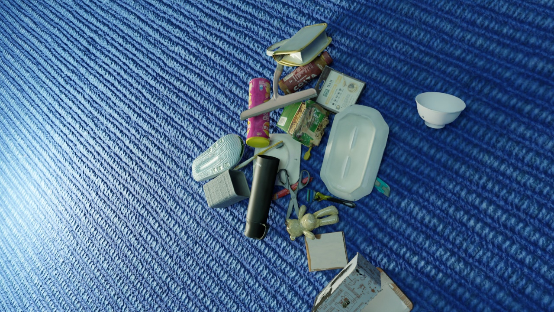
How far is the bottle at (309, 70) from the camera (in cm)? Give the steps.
Edge pixels: (281, 90), (329, 55)
True size parallel to the image plane ≈ 18.1 cm
Apparent size = √((329 - 281)² + (90 - 55)²) = 59 px
Focal length ≈ 400 px
Distance from the camera = focal length · true size / apparent size = 400 · 18.1 / 59 = 122.7 cm
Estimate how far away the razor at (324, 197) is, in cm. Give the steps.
Edge pixels: (313, 196), (355, 204)
True size parallel to the image plane ≈ 12.2 cm
Apparent size = √((355 - 313)² + (204 - 196)²) = 43 px
Distance from the camera = focal length · true size / apparent size = 400 · 12.2 / 43 = 113.5 cm
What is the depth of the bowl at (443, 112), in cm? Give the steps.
Edge pixels: (416, 106), (465, 106)
True size parallel to the image plane ≈ 12.5 cm
Apparent size = 465 - 416 = 49 px
Distance from the camera = focal length · true size / apparent size = 400 · 12.5 / 49 = 102.0 cm
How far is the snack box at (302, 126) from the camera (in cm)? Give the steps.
Edge pixels: (281, 112), (323, 133)
True size parallel to the image plane ≈ 13.5 cm
Apparent size = √((323 - 281)² + (133 - 112)²) = 47 px
Distance from the camera = focal length · true size / apparent size = 400 · 13.5 / 47 = 114.9 cm
